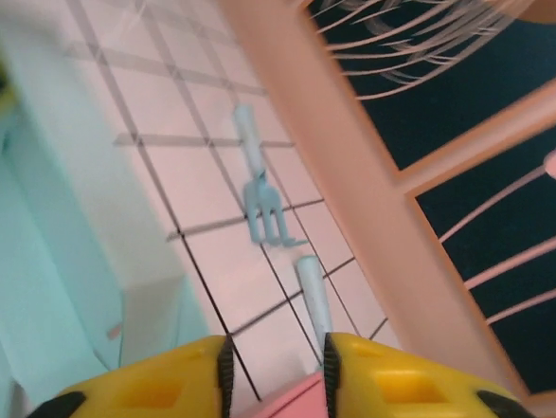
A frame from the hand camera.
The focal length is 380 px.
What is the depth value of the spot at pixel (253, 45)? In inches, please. approximately 26.0 inches
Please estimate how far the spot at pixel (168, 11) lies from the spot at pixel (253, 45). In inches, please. approximately 7.2 inches
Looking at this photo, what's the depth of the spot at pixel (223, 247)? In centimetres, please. approximately 36.7 centimetres
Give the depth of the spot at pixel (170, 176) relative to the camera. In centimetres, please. approximately 36.0 centimetres
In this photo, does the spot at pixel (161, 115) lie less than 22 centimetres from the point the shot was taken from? no
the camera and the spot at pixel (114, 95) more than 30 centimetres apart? yes
